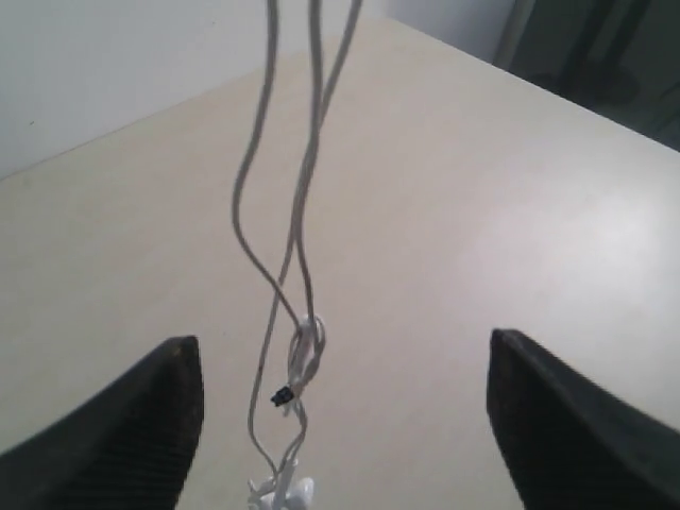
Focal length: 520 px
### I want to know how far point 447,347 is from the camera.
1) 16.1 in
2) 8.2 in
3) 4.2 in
1

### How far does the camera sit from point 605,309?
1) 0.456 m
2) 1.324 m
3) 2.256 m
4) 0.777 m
1

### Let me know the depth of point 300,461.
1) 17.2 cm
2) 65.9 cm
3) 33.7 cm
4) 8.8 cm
3

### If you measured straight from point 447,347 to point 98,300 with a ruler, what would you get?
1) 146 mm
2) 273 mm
2

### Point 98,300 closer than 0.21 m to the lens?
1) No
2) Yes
1

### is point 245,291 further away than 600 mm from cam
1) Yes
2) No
2

